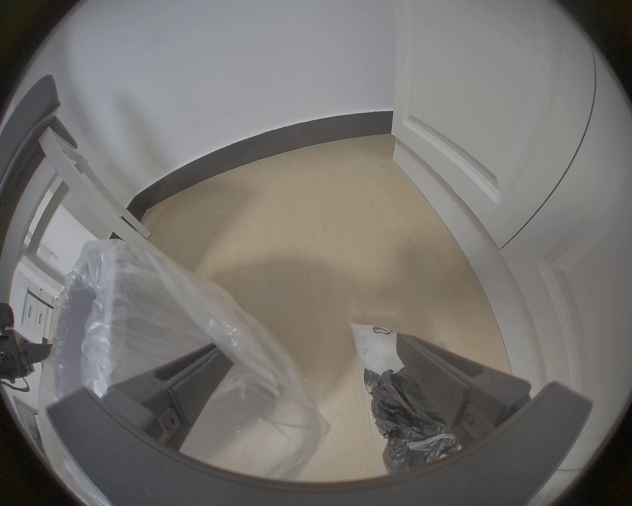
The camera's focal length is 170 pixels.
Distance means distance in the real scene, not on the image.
The estimated distance from pixel (170, 171) to pixel (325, 362) is 83.2 cm.
The estimated distance from pixel (183, 141) to pixel (176, 178) is 16.5 cm.
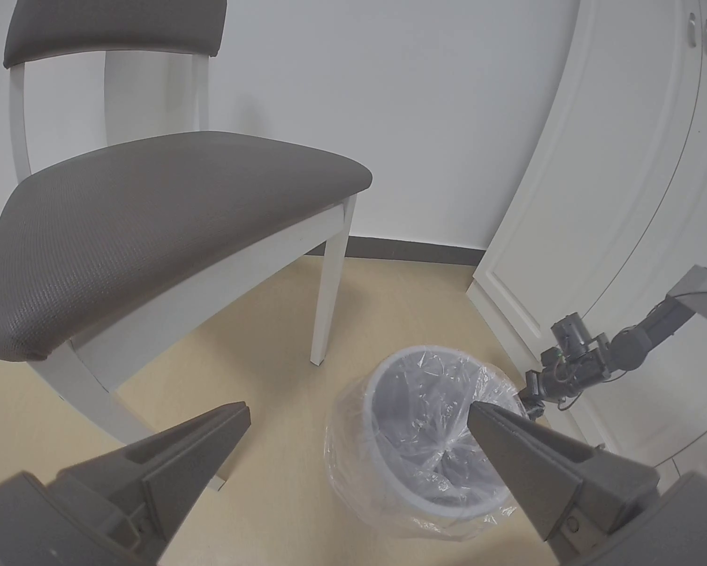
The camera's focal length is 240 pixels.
The estimated distance from pixel (519, 158) to pixel (410, 505) is 111.0 cm.
The estimated distance from pixel (235, 420) to pixel (259, 437) is 41.8 cm.
